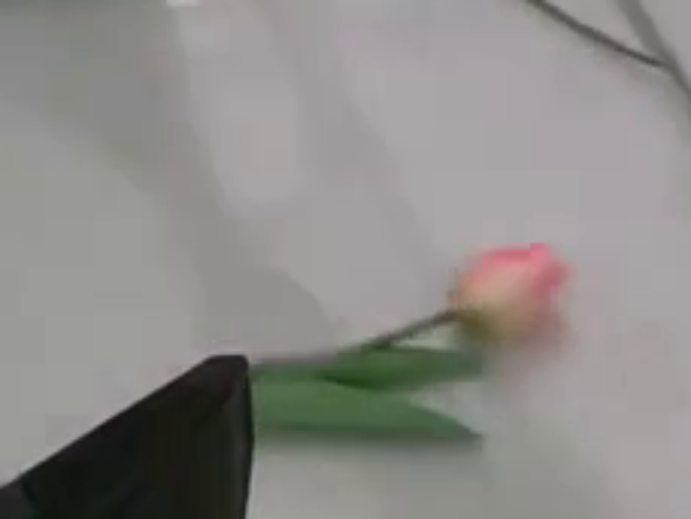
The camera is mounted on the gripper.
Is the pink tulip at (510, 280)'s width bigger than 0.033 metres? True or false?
True
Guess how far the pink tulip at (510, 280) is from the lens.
0.366 metres
